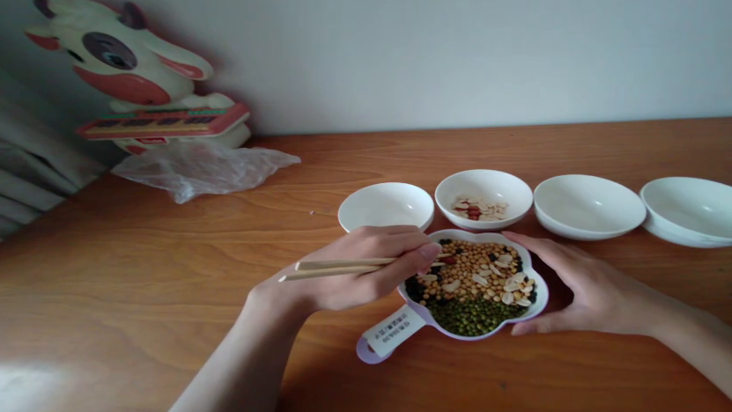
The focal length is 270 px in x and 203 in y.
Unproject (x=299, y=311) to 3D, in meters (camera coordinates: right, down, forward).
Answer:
(-0.046, 0.101, 0.211)

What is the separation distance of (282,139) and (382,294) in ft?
1.80

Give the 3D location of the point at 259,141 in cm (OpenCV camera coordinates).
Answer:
(-21.7, -18.3, 63.6)

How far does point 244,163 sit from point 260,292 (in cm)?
34.6

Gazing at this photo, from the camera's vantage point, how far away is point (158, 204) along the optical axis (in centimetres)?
54.3

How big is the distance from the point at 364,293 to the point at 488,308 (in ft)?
0.45

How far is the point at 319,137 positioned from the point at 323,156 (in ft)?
0.30

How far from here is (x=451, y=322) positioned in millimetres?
238

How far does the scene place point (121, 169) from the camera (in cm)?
49.6

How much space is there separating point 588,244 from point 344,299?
288mm

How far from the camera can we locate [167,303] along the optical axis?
0.37m

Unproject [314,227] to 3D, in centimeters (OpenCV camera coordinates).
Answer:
(-6.9, 4.0, 41.3)

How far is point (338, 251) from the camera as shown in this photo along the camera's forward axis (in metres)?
0.22

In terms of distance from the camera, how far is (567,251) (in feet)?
0.79

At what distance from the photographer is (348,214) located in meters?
0.35

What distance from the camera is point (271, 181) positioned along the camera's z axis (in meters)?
0.53

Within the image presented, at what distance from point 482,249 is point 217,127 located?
1.653 feet

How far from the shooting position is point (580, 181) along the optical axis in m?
0.29
